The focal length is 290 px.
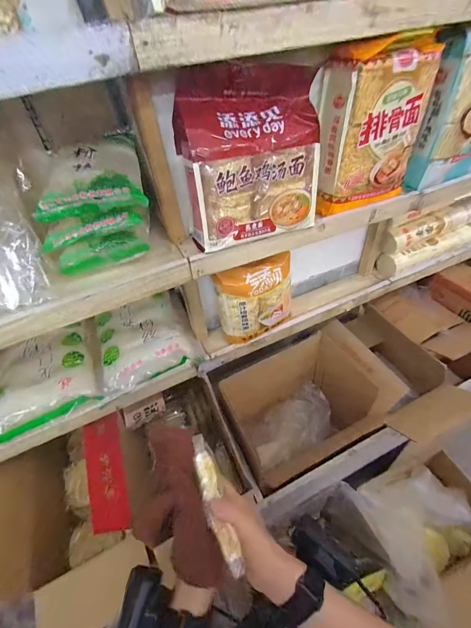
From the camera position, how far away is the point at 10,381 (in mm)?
587

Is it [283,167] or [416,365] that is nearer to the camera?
[283,167]

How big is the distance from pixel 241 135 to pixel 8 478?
2.765ft

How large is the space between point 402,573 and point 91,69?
107.6 centimetres

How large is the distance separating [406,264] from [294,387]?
1.567ft

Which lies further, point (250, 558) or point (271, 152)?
point (271, 152)

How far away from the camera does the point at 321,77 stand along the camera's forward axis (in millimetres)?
496

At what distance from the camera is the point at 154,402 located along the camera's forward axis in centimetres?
72.9

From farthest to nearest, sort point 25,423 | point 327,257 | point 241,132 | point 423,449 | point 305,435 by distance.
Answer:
point 423,449, point 327,257, point 305,435, point 25,423, point 241,132

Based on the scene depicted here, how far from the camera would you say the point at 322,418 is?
2.648ft

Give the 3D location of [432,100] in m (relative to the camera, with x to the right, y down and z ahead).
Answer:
(0.389, -0.422, 0.578)

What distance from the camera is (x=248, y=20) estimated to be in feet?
1.094

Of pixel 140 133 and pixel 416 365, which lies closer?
pixel 140 133

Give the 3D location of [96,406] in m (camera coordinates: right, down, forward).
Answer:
(-0.286, 0.189, 0.601)

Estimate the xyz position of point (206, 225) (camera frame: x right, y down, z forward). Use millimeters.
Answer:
(-47, -140, 465)

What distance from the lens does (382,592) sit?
2.276ft

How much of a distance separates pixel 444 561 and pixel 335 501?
36.4cm

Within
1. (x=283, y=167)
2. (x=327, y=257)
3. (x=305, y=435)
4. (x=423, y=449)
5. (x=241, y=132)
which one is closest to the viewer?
(x=241, y=132)

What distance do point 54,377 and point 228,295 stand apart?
1.292 ft

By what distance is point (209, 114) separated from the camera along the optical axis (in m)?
0.442

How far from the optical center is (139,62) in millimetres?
318

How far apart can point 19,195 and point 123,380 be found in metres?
0.384

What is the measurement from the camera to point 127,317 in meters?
0.700
